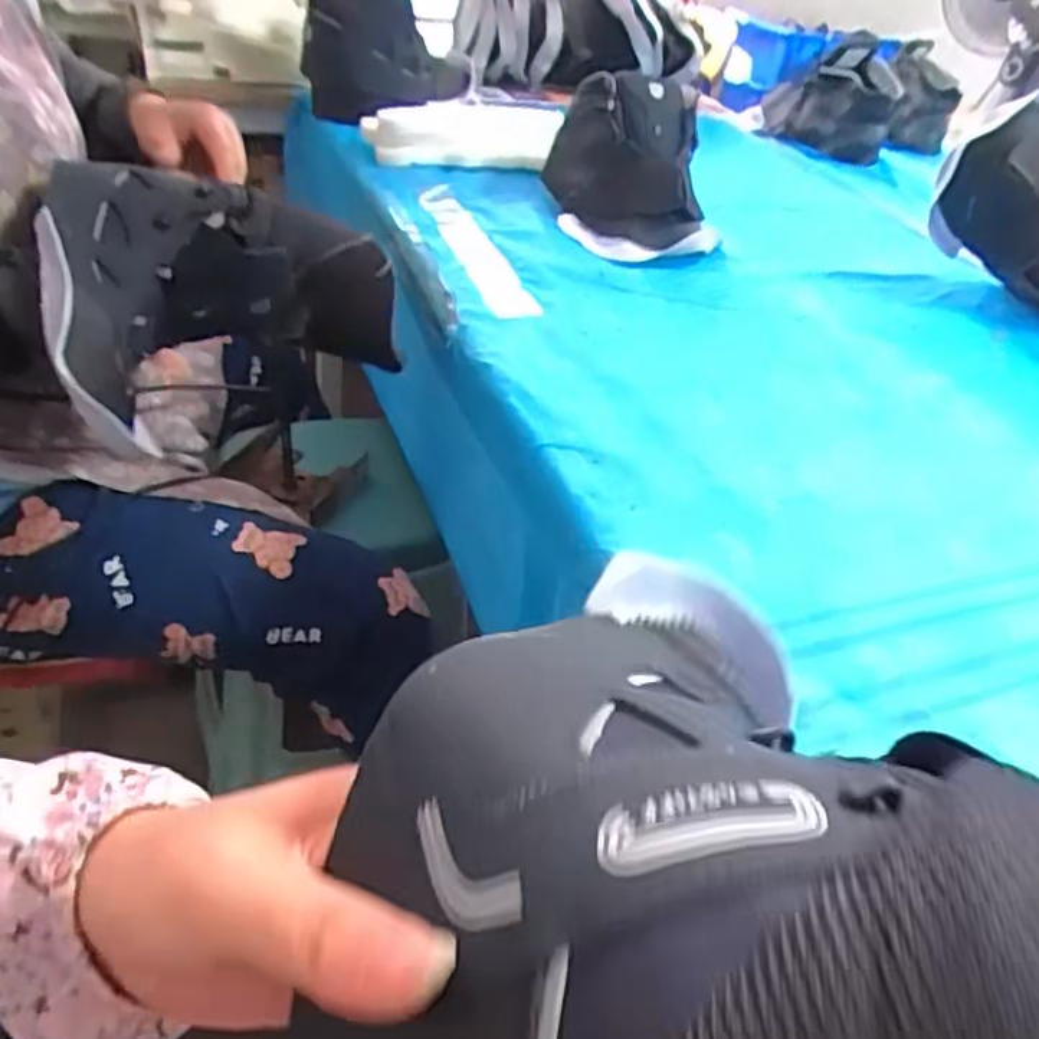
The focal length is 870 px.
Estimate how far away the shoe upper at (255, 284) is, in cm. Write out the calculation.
Edge pixels: (40, 307), (393, 307)
Physical span ≈ 27.5 cm
Span in pixels = 393 - 40 = 353 px
Distance from the camera = focal length * physical span / span in pixels = 870 * 27.5 / 353 = 67.8 cm
